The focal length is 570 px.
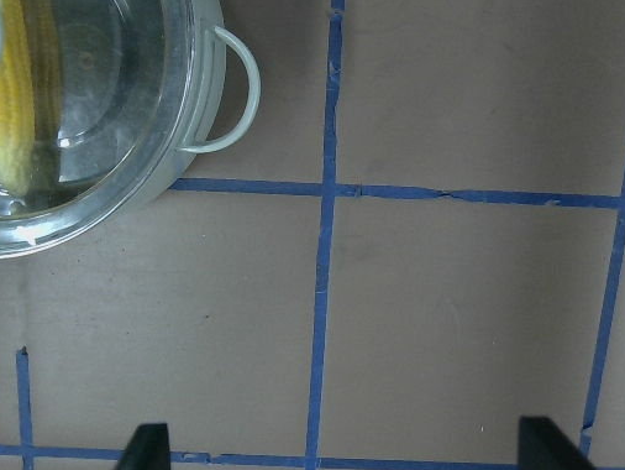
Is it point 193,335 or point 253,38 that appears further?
point 193,335

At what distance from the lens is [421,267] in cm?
46.7

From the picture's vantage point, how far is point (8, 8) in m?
0.34

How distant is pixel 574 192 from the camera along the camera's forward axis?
0.46 metres

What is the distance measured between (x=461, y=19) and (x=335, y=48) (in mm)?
96

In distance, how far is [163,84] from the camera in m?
0.31

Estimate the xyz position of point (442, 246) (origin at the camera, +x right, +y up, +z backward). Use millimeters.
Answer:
(105, -9, -463)

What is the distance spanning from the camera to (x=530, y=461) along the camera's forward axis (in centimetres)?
14.0

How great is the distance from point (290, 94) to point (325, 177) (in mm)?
69

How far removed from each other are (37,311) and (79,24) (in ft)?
0.77

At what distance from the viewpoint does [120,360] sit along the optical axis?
0.48m

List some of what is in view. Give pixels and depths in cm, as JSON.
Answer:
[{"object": "lid", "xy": [99, 114], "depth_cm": 39.6}]

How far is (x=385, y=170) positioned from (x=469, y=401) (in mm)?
213

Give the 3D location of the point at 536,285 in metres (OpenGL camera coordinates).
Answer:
(0.184, -0.041, -0.473)

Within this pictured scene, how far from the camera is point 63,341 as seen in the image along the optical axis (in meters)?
0.47

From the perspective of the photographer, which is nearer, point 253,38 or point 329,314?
point 253,38

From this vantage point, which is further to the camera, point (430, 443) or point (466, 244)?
point (430, 443)

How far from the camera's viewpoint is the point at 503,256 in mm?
466
